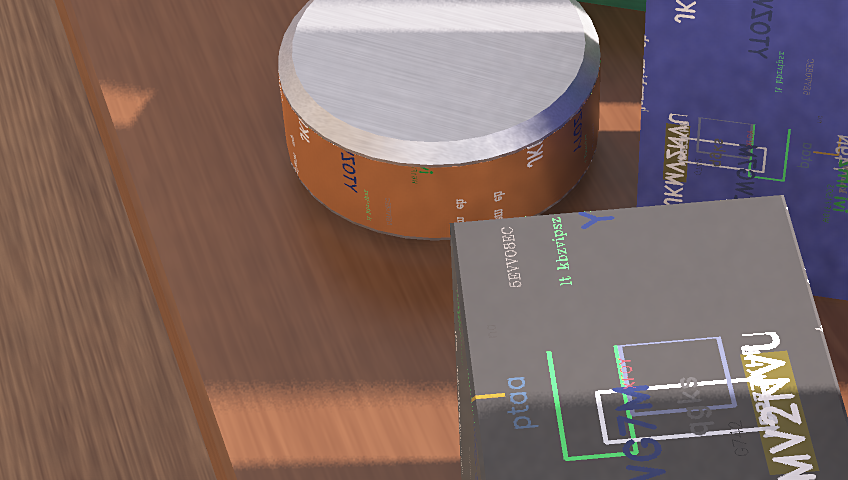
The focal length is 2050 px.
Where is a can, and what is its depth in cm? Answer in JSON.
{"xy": [439, 108], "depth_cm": 52.1}
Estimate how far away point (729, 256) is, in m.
0.410
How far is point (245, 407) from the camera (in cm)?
50.0
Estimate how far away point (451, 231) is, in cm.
41.9
